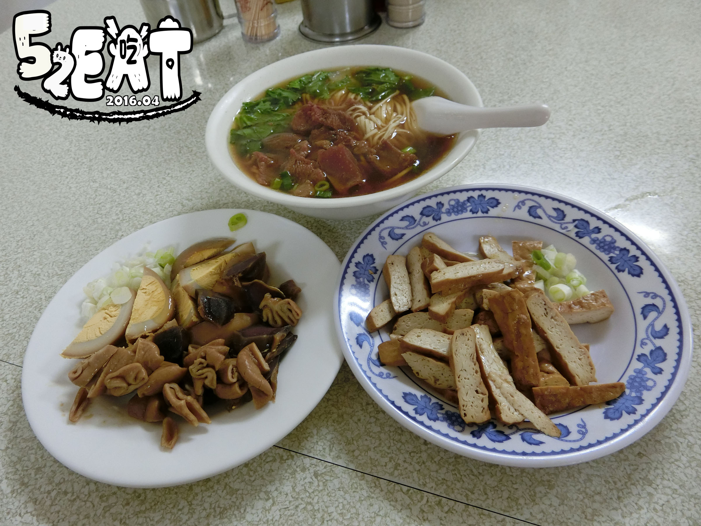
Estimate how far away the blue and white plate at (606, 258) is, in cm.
31.0
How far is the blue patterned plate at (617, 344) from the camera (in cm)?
31.0
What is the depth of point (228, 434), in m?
0.31
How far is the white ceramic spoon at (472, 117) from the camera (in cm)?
36.5
